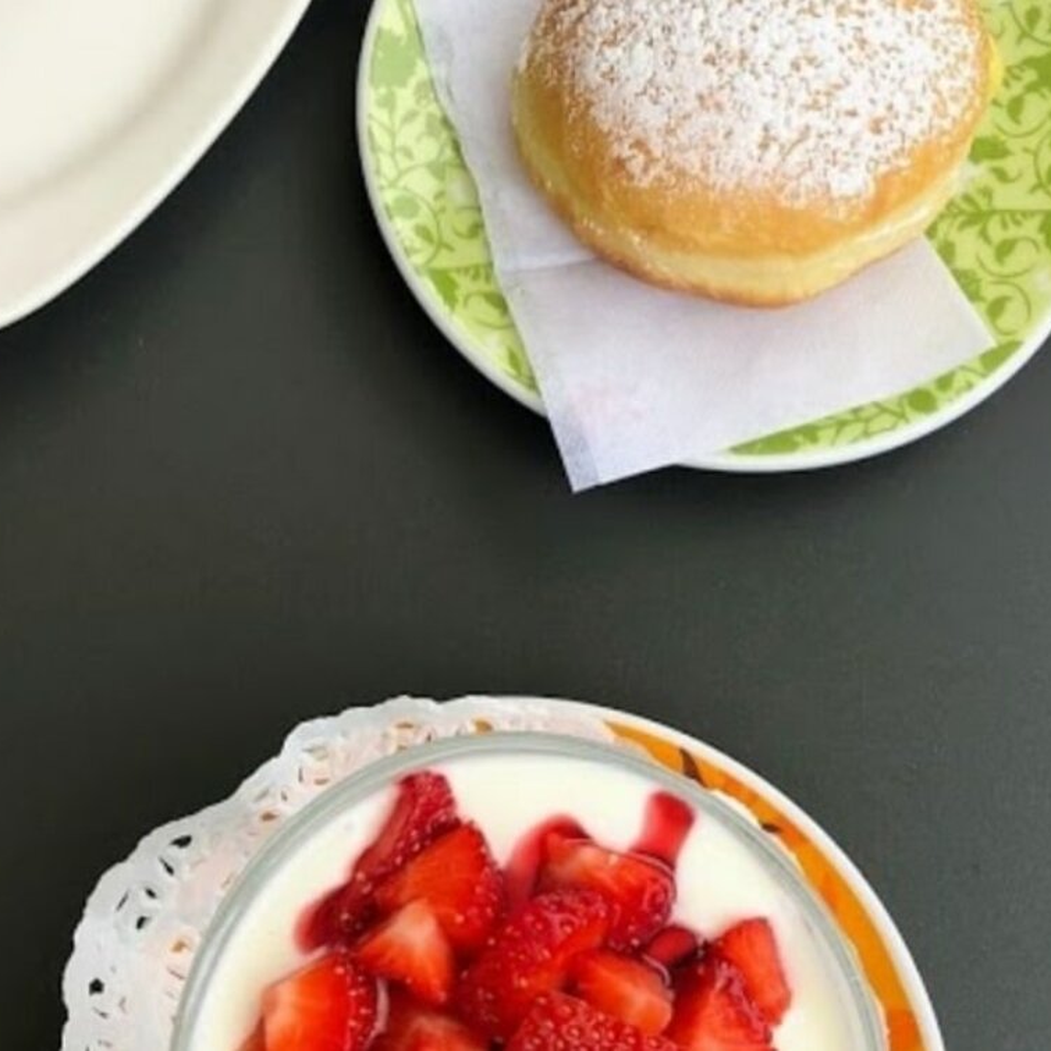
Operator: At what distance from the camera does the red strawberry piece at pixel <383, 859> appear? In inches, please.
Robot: That's 17.3 in.
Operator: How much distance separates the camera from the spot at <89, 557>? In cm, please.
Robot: The spot at <89, 557> sits about 54.4 cm away.
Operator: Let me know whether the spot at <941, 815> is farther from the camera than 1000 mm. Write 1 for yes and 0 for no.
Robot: 0
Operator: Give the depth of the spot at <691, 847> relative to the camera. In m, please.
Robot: Approximately 0.443 m.
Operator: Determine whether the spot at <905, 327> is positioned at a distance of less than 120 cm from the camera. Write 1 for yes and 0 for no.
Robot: 1
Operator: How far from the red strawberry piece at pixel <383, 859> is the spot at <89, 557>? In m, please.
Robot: approx 0.125 m
